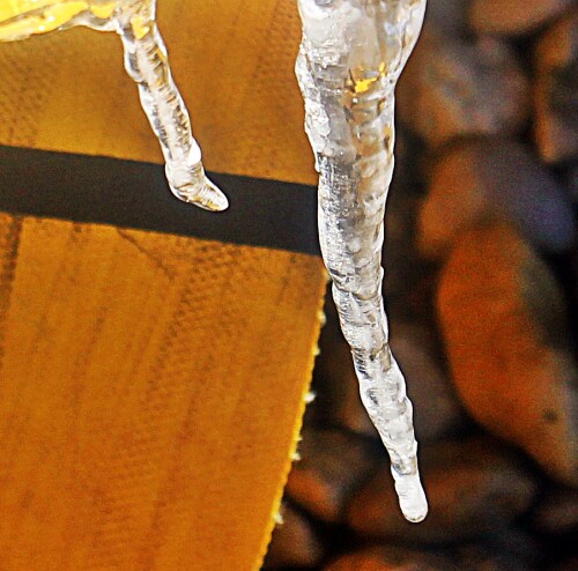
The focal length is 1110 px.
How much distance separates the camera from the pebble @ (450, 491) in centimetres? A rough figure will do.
28 cm
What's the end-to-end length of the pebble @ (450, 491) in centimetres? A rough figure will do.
5 cm
